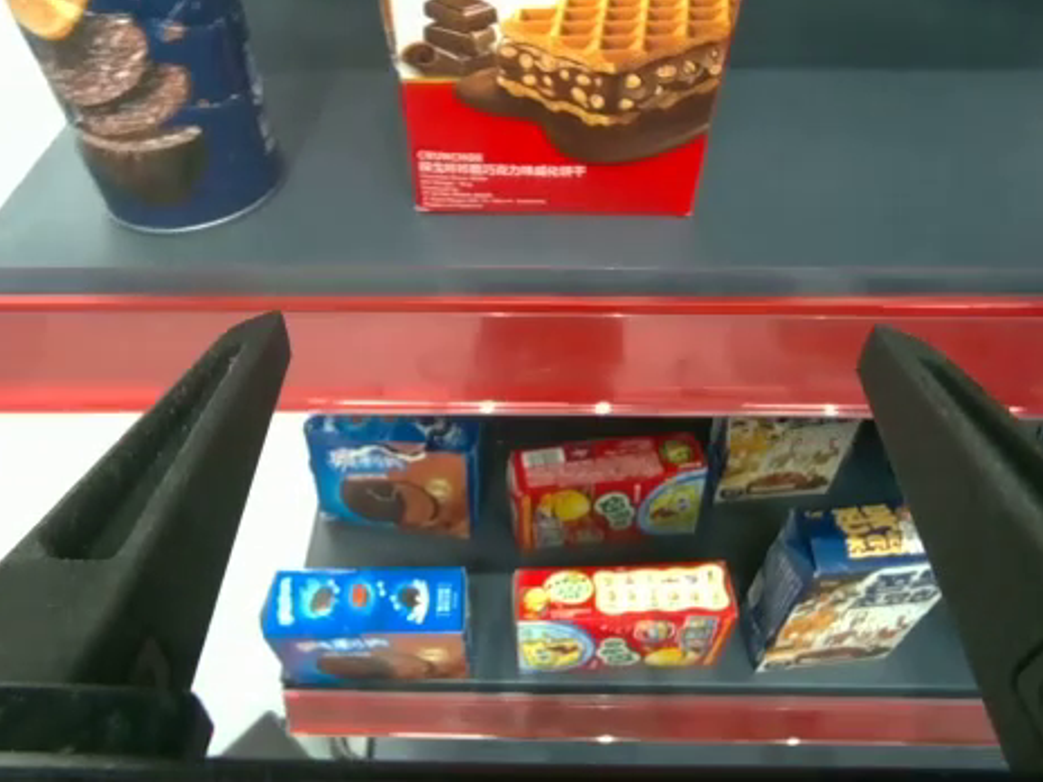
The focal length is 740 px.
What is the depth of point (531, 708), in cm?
55.7
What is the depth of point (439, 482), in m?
0.599
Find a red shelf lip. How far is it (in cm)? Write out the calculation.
Location: (695, 358)
Edge pixels: (587, 297), (587, 412)
Span in the image = 412 - 297 = 115 px
Physical span: about 4.0 cm
Depth = focal length * physical span / span in the image = 740 * 4.0 / 115 = 25.7 cm
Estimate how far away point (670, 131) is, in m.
0.237
